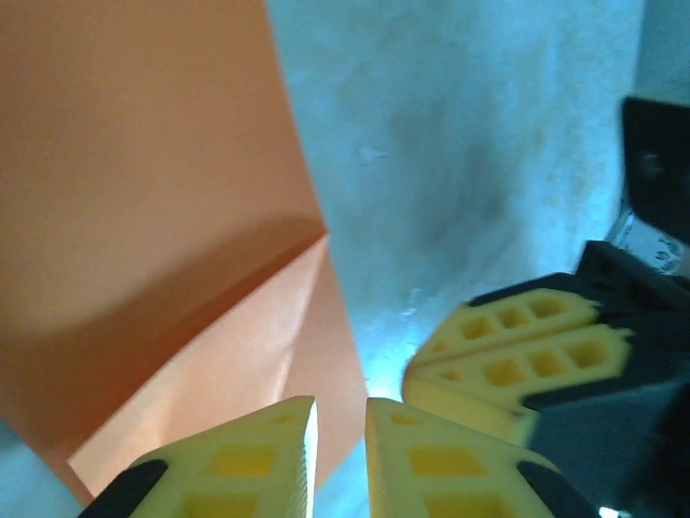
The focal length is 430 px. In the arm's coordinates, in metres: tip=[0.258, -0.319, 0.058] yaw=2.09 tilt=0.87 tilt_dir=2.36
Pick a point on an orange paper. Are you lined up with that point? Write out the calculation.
Orange paper: at (170, 304)
Spot straight below the gripper: (221, 353)
Offset right in the picture ≈ -0.014 m
Offset up in the picture ≈ 0.018 m
Picture right, in the arm's axes = (cos(yaw), sin(yaw)) = (cos(2.09), sin(2.09)) = (-0.496, 0.868)
Picture up, in the arm's axes = (-sin(yaw), cos(yaw)) = (-0.868, -0.496)
Move = offset right × picture right + offset up × picture up = -0.014 × (-0.496, 0.868) + 0.018 × (-0.868, -0.496) = (-0.009, -0.021) m
Goal = tip + move = (0.258, -0.319) + (-0.009, -0.021) = (0.249, -0.340) m
Distance to move = √((-0.009)² + (-0.021)²) = 0.023 m
Lined up (within 0.02 m)? 0.023 ≥ 0.02, so no
